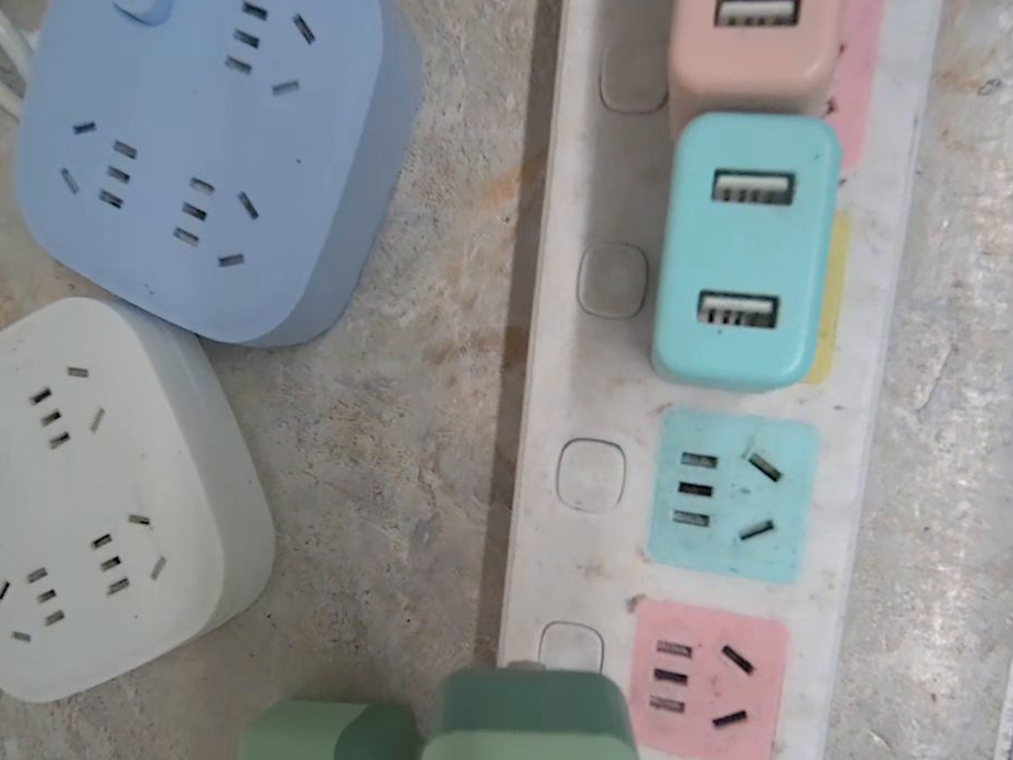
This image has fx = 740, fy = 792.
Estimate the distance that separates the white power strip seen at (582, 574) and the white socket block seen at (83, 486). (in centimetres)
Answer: Around 14.1 centimetres.
